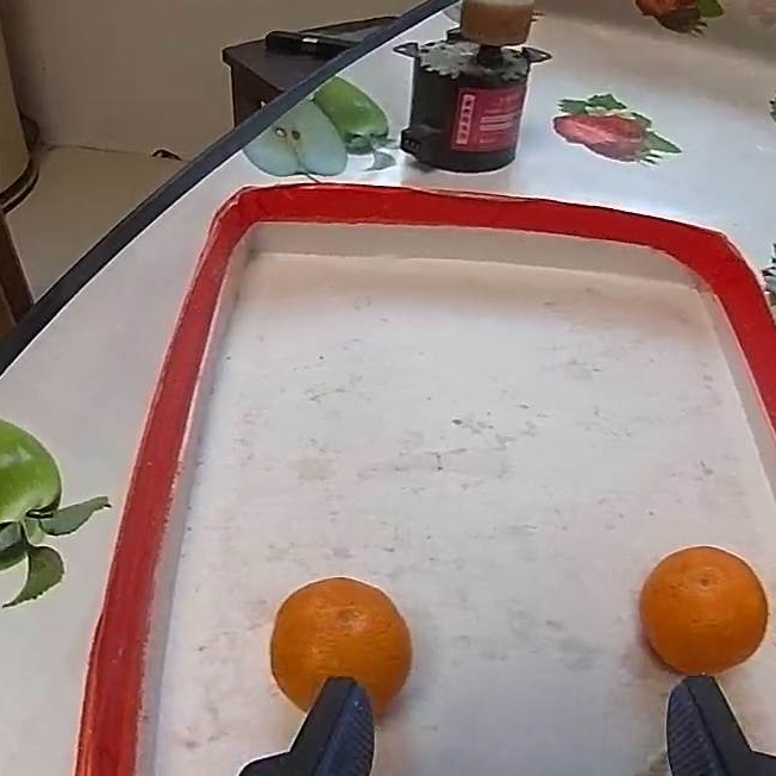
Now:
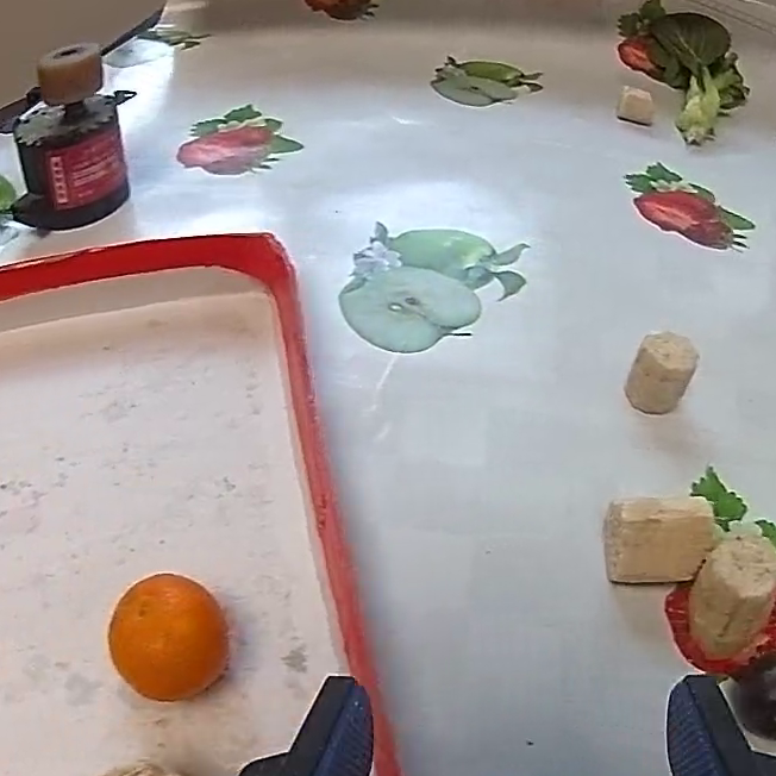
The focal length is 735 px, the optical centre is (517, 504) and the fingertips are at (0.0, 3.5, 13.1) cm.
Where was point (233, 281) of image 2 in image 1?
[673, 269]
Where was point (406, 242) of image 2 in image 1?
out of view
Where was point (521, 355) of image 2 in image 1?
out of view
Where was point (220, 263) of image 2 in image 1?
[664, 248]
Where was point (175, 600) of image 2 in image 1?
[739, 575]
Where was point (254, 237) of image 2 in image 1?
[705, 232]
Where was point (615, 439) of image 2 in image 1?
out of view
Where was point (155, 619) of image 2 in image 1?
[723, 591]
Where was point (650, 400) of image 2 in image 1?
out of view
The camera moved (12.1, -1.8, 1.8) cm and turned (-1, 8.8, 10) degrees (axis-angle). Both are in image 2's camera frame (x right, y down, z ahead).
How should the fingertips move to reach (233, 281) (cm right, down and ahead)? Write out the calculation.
Same point in image 1: (673, 269)
Lens distortion: too large to triangulate
Estimated depth ≈ 28.4 cm
Right of the camera ≈ -12.0 cm
Down from the camera ≈ -9.4 cm
Offset = (right, down, depth) - fingertips = (-12.0, -9.4, 28.4) - (0.0, 3.5, 13.1) = (-12.0, -12.9, 15.3) cm
Between the fingers? no
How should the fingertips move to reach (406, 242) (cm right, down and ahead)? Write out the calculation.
Same point in image 1: out of view, so can't triangulate
Estimated depth ≈ 33.4 cm
Right of the camera ≈ -5.3 cm
Down from the camera ≈ -12.6 cm
Offset = (right, down, depth) - fingertips = (-5.3, -12.6, 33.4) - (0.0, 3.5, 13.1) = (-5.3, -16.1, 20.3) cm
Between the fingers? no
